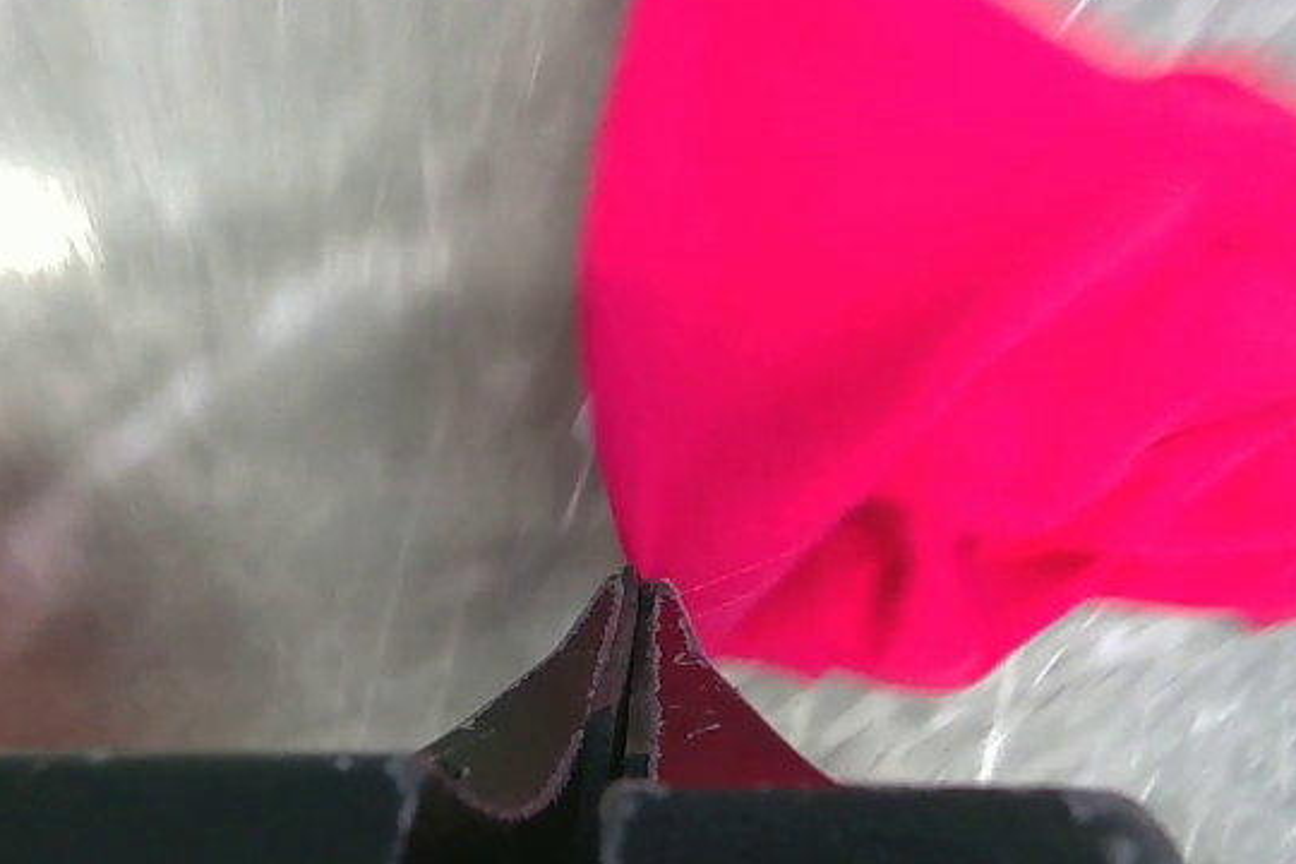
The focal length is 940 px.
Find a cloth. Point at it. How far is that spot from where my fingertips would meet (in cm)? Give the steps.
Where the fingertips would meet: at (643, 600), depth ≈ 14.9 cm
Cloth: at (985, 327), depth ≈ 21.9 cm
Forward = object depth - fingertip depth = 21.9 - 14.9 = 7.0 cm
Right of the fingertips ≈ 7.7 cm
Down from the fingertips ≈ -5.5 cm
Distance = √(forward² + right² + down²) = √(7.0² + 7.7² + (-5.5)²) = 11.8 cm
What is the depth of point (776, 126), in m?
0.213
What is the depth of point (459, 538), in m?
0.201
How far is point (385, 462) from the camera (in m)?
0.191
